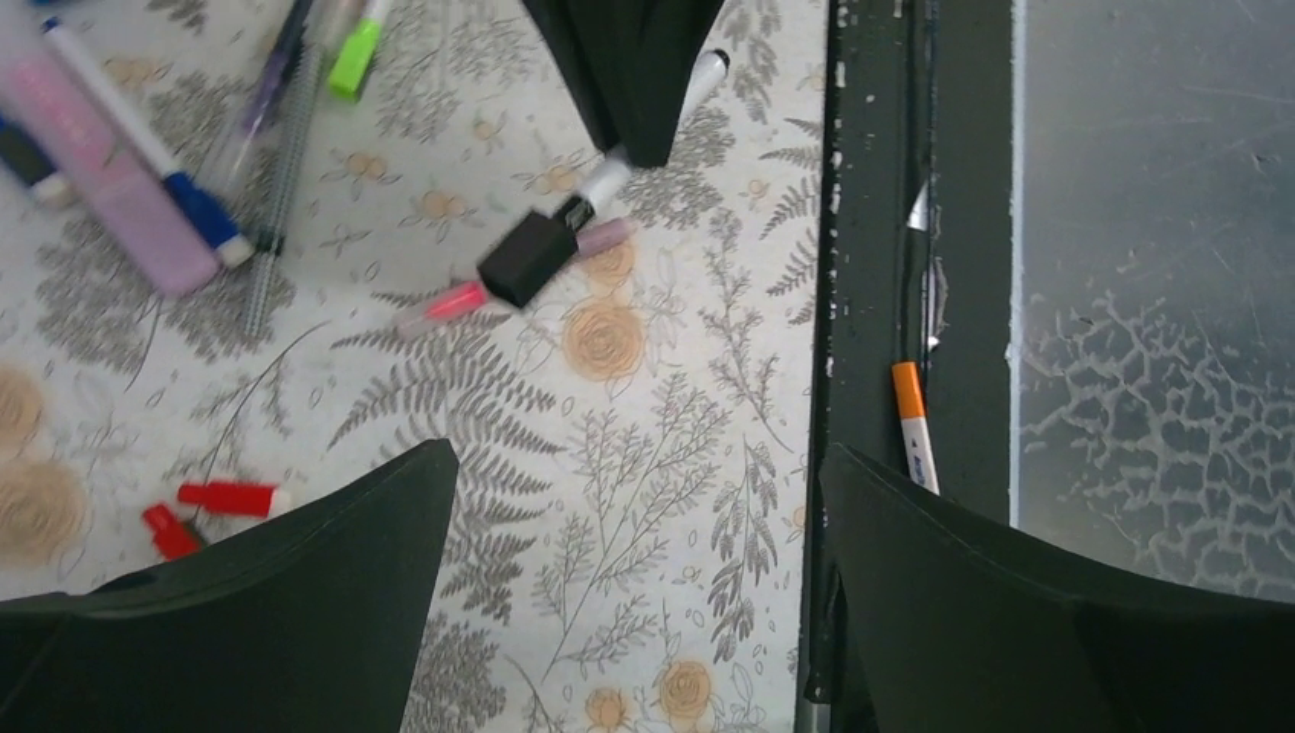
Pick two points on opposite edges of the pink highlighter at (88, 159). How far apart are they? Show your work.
True size ≈ 2.4 cm
Opposite edges: (67, 177), (119, 136)
Apparent size = √((119 − 67)² + (177 − 136)²) = 66 px
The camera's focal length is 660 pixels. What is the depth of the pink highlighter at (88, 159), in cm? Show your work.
Depth = focal length × true size / apparent size = 660 × 2.4 / 66 = 24.0 cm
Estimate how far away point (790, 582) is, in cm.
33.7
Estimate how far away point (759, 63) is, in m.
0.350
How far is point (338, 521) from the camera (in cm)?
9.6
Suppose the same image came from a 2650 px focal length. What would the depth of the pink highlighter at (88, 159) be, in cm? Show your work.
Depth = focal length × true size / apparent size = 2650 × 2.4 / 66 = 96.4 cm
